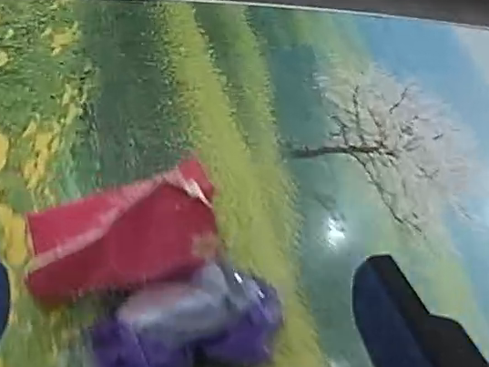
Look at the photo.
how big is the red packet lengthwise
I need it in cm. Approx. 6.6 cm.
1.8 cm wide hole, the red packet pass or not No.
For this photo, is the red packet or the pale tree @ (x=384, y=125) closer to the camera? The red packet.
